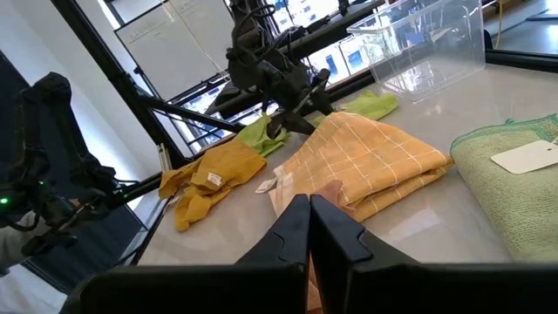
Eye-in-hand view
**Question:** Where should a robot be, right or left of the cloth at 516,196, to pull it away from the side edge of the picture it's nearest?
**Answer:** left

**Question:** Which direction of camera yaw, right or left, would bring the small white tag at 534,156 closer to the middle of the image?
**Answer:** right

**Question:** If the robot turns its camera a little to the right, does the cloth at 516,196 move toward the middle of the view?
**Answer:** yes

